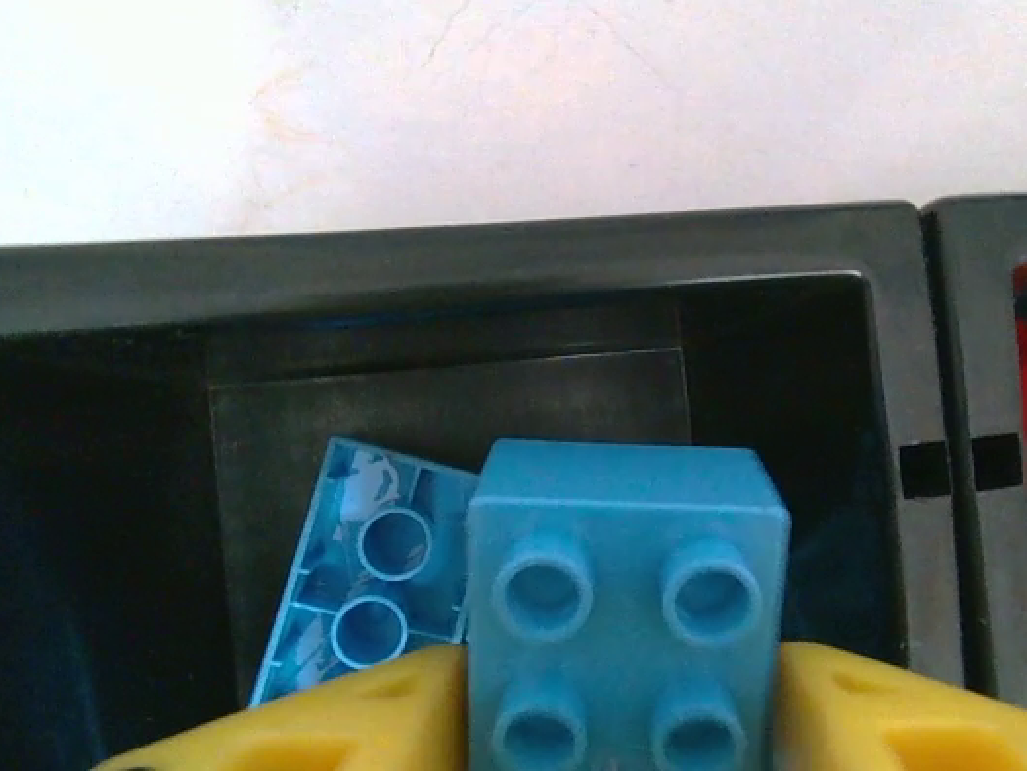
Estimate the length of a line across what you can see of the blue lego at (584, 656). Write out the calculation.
Real size ≈ 3.2 cm
Edge pixels: (468, 653), (775, 663)
Size in the image = √((775 - 468)² + (663 - 653)²) = 307 px
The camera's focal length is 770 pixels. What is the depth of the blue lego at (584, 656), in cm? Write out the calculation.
Depth = focal length × real size / size in the image = 770 × 3.2 / 307 = 8.0 cm
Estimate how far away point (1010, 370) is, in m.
0.099
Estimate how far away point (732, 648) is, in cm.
8.0
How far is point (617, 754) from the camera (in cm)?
8.2
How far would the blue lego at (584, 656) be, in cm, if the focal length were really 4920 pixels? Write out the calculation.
Depth = focal length × real size / size in the image = 4920 × 3.2 / 307 = 51.3 cm
